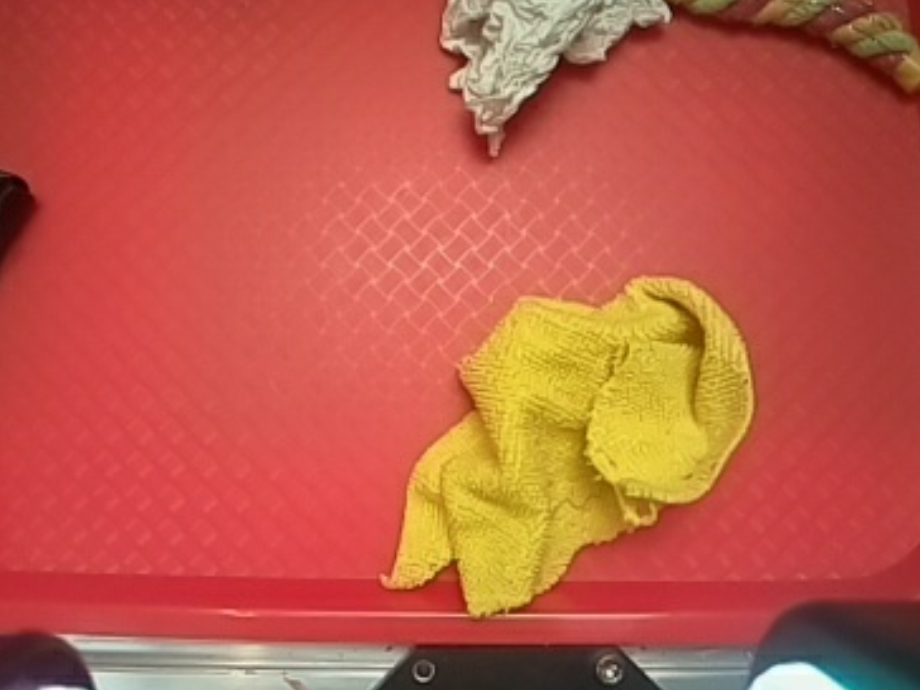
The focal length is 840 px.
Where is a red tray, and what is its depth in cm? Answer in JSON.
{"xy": [264, 271], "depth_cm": 28.7}
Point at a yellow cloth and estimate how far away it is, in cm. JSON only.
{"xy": [587, 433], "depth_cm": 25.8}
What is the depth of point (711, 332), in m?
0.256
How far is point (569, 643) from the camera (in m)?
0.259
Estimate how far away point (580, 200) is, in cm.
28.7
